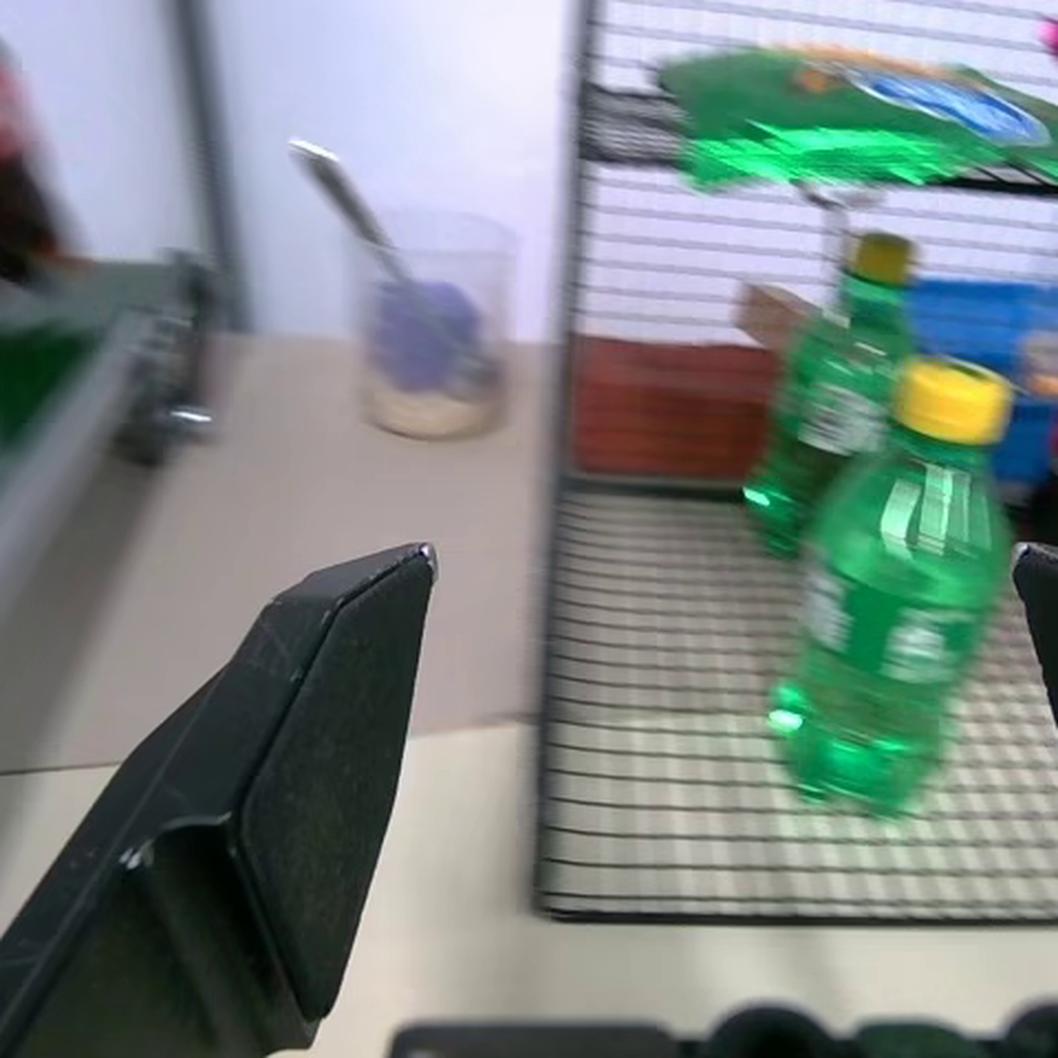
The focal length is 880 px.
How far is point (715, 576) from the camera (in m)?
0.45
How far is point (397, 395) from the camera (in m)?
0.52
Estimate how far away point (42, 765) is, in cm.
31.0
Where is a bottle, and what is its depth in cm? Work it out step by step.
Location: (909, 541)
Endpoints: (808, 557), (990, 611)
Span in the image = sqrt((990 - 808)**2 + (611 - 557)**2) = 190 px
True span ~ 5.7 cm
Depth = focal length * true span / span in the image = 880 * 5.7 / 190 = 26.4 cm
